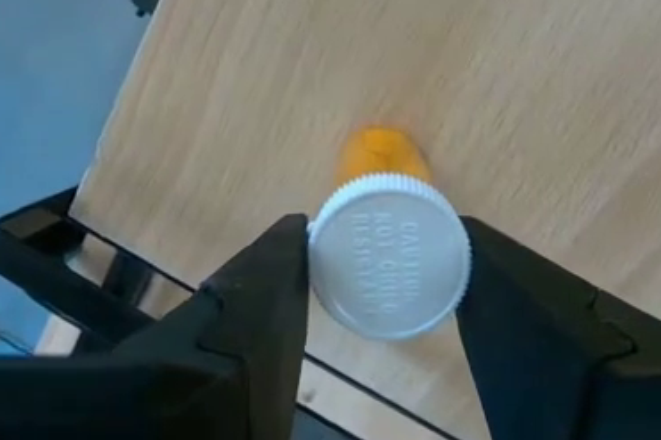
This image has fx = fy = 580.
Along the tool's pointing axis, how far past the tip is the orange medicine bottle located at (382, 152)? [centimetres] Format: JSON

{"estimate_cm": 3.1}

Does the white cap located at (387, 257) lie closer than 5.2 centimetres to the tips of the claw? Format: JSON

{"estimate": true}

